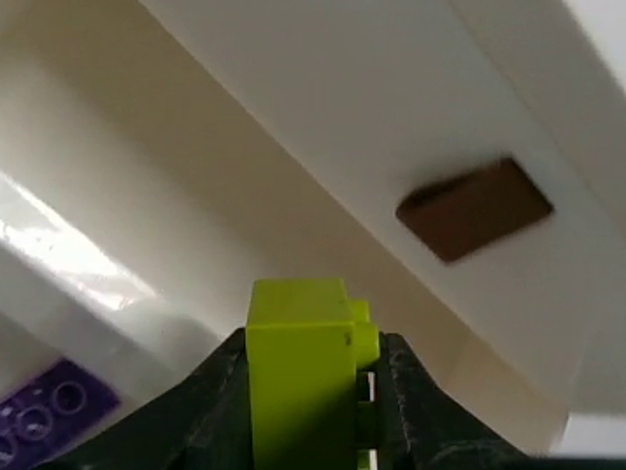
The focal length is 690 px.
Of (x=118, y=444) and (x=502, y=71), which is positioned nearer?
(x=118, y=444)

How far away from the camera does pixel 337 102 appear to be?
17.2 centimetres

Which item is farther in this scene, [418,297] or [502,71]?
[418,297]

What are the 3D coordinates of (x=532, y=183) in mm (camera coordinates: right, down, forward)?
(52, -12, 162)

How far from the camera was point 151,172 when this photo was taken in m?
0.250

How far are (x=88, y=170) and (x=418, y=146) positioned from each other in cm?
12.3

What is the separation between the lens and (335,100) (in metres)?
0.172

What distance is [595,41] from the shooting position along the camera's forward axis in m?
0.126

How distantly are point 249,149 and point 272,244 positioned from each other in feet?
0.124

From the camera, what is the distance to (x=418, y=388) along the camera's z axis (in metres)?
0.105

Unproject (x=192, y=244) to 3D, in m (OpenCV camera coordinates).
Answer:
(-0.044, 0.004, 0.257)

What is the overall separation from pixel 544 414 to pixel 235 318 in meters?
0.125

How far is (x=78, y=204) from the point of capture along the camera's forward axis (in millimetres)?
236

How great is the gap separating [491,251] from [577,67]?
0.071 metres

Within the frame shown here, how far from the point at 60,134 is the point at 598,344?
18.6cm

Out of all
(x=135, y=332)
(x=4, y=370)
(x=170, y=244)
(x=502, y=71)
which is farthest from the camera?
(x=4, y=370)

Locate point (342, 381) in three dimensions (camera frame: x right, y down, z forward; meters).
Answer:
(0.005, 0.027, 0.124)

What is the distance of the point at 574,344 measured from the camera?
0.212 meters

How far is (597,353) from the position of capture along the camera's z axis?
0.210 metres

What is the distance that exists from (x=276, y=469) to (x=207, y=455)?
0.041 metres

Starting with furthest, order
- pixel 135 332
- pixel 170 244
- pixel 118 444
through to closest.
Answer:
pixel 170 244
pixel 135 332
pixel 118 444

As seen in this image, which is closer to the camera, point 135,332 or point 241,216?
point 135,332

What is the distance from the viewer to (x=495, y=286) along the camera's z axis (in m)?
0.205
